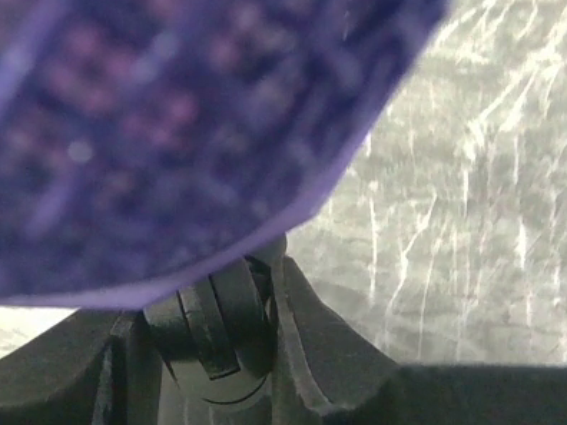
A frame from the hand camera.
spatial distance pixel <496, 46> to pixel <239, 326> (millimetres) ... 289
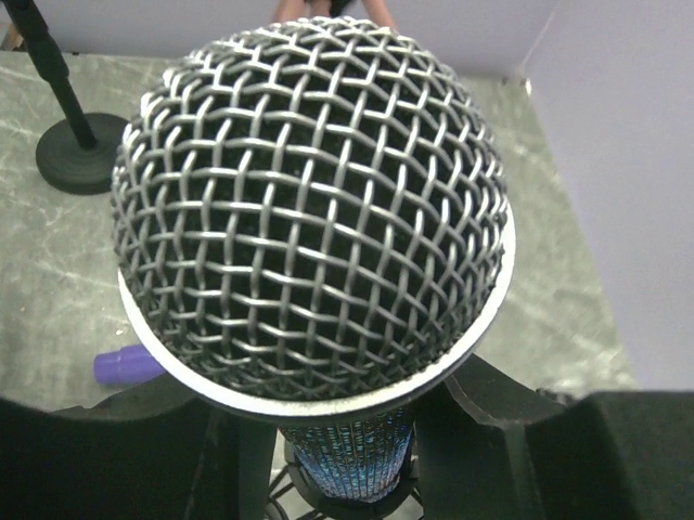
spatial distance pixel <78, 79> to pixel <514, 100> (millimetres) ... 576
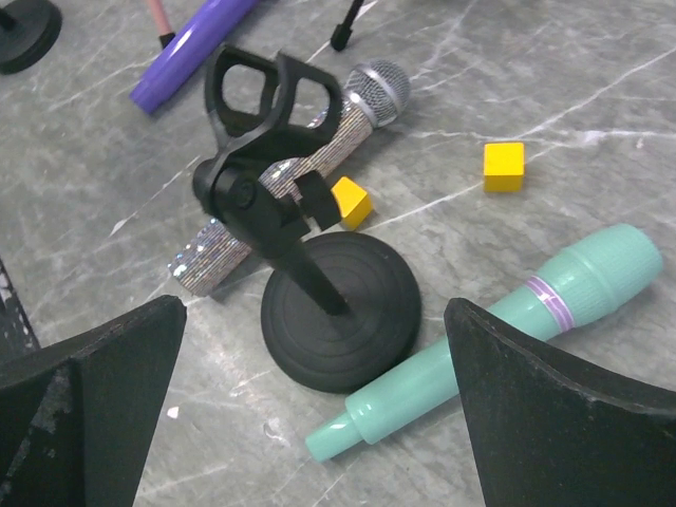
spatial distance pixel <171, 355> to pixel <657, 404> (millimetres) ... 125
